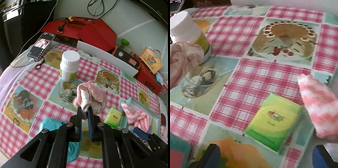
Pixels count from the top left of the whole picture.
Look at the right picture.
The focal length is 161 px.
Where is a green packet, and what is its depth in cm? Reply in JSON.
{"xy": [275, 123], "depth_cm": 18.4}
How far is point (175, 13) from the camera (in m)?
0.354
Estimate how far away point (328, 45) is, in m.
0.260
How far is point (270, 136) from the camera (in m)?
0.179
